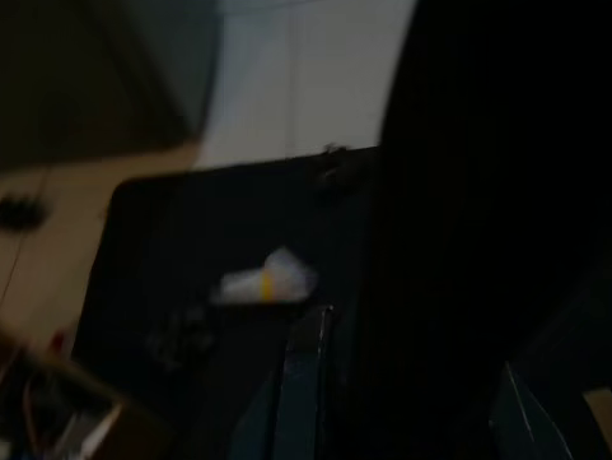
1. Pixel (41, 236) or pixel (289, 273), which one's closer? Answer in a sentence.
Pixel (289, 273) is closest.
2. Find the real distance, not the image one, between pixel (168, 106) and pixel (349, 172). Answer in a sentence.
They're about 352 mm apart.
3. Tell me the distance between the camera and pixel (169, 328). Tell me briefly.
761 mm.
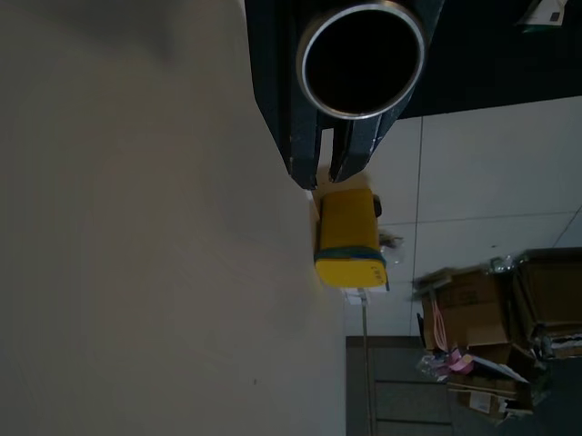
4. Pixel (162, 60) or pixel (543, 117), which one's closer? Answer in a sentence.
Pixel (162, 60) is closest.
5. Find the real distance, not the image one, between pixel (513, 124) and pixel (457, 96). Answer in a sentence.
They're about 184 mm apart.
6. Tell me the distance between the camera and pixel (513, 124). Tell me briefly.
923 mm.
